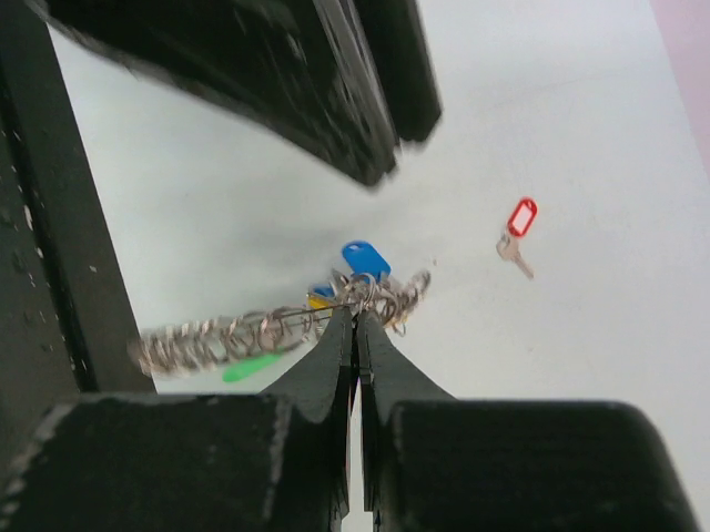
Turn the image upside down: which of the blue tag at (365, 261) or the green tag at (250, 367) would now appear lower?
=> the blue tag
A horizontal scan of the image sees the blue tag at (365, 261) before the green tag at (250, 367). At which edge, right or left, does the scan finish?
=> left
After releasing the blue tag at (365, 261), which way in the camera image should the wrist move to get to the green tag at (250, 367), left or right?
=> left
